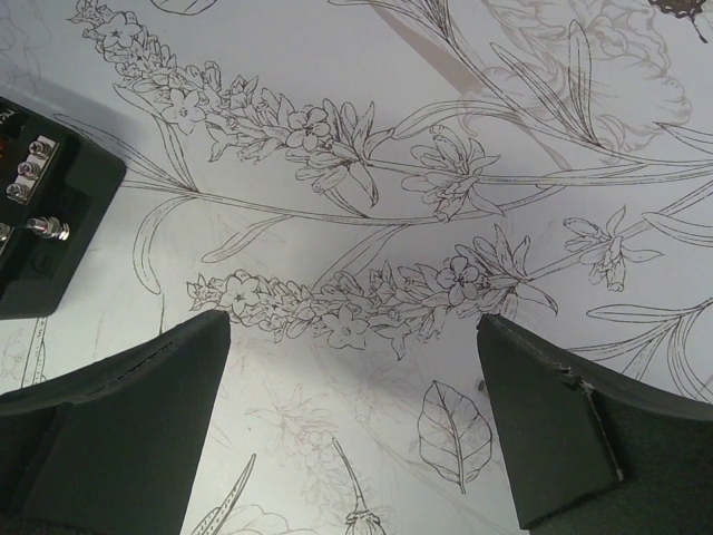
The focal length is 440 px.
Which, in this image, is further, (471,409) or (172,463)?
(471,409)

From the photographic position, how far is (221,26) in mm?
214

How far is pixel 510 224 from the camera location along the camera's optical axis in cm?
20.3

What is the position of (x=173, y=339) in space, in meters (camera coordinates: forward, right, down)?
(0.112, -0.048, 0.018)

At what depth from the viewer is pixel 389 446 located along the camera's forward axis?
196 millimetres

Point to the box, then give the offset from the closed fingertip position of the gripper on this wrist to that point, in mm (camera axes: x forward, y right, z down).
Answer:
[50,239], offset (42, -130, -32)

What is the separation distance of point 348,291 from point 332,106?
8.9 cm

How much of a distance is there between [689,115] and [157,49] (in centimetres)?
25.8

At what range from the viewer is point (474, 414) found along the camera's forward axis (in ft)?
0.644

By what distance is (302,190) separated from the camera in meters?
0.207

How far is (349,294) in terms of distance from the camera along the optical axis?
20.2 centimetres

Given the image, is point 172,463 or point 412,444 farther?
point 412,444

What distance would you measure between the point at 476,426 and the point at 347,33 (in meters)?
0.195

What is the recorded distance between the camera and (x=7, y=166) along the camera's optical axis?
0.185 m

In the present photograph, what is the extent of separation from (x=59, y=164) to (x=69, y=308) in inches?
2.63

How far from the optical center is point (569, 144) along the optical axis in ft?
0.672

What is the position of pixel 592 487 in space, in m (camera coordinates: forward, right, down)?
(0.078, 0.042, 0.039)
